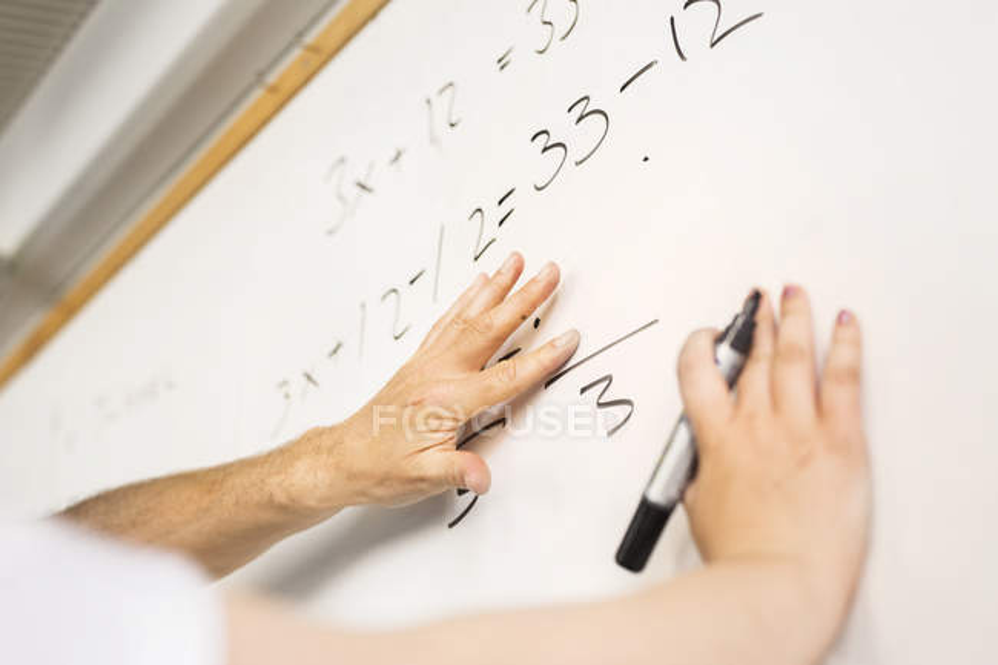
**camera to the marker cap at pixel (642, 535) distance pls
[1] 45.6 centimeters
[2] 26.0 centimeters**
1

